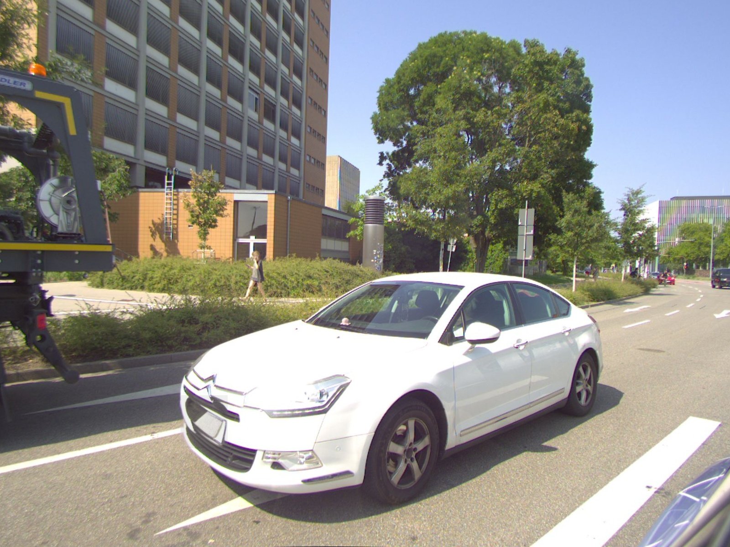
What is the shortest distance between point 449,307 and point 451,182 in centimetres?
1034

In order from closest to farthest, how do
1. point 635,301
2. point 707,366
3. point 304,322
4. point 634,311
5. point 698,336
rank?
1. point 304,322
2. point 707,366
3. point 698,336
4. point 634,311
5. point 635,301

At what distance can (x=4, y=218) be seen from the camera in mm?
5119

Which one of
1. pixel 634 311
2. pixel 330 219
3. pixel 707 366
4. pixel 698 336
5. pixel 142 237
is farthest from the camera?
pixel 330 219

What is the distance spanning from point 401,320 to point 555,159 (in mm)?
35306

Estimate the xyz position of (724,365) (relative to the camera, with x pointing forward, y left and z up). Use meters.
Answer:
(7.66, -5.66, -1.40)

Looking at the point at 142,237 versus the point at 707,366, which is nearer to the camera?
the point at 707,366

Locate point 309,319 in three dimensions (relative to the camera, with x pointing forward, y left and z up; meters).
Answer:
(4.41, 0.55, -0.43)

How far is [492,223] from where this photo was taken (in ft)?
108

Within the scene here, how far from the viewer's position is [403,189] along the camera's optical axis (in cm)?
1350

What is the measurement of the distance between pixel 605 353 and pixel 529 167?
91.5ft

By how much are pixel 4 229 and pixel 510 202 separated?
28.6 metres

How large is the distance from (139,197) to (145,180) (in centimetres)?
1006

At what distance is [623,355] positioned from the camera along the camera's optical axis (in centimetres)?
839

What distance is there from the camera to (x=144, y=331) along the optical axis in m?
7.06

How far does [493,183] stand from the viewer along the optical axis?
104ft

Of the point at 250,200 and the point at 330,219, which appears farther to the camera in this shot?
the point at 330,219

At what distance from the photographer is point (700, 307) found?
2029cm

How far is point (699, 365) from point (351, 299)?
638cm

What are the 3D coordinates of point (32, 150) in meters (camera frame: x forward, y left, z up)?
(4.96, 3.86, 1.37)

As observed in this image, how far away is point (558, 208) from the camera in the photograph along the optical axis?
104ft

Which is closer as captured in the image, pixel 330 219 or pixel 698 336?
pixel 698 336

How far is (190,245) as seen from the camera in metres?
25.7
